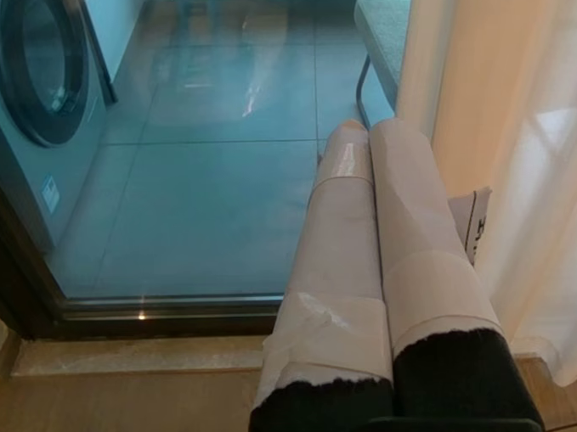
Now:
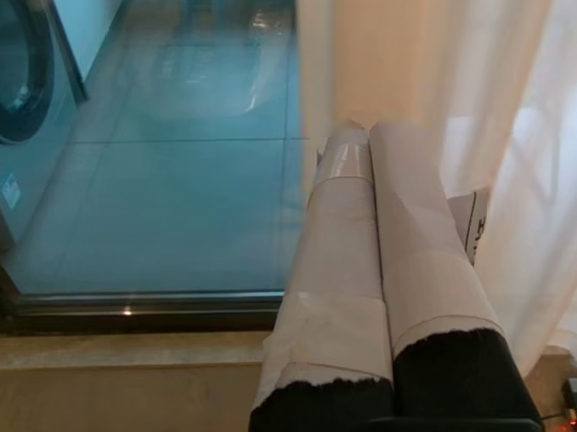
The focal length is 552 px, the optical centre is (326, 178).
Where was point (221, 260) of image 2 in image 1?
[263, 262]
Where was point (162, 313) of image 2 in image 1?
[204, 315]
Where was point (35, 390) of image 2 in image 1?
[79, 394]
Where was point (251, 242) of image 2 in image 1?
[295, 242]
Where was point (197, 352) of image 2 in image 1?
[239, 355]
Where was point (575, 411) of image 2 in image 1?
out of view
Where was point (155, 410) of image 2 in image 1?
[199, 413]
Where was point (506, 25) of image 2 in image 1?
out of view
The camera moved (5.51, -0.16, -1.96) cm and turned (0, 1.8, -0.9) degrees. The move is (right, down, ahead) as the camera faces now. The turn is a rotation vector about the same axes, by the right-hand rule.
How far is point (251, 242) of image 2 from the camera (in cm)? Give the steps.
In image 1: (295, 242)
Lens distortion: small
Corrected for the turn = (295, 242) rotated by (0, -1.8, 0.9) degrees = (277, 242)
Parallax in x = 277 - 251 = 26 px
Pixels from centre = 277 - 326 = -49 px
Depth = (focal length · move right - pixels from centre · move ahead) / parallax = (552 · 5.51 - (-49) · (-1.96)) / 26 = (3041.52 - 96.04) / 26 = 2945.48 / 26 = 113.3 cm
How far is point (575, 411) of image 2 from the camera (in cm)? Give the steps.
In image 1: out of view, so can't triangulate
Estimated depth ≈ 122.3 cm
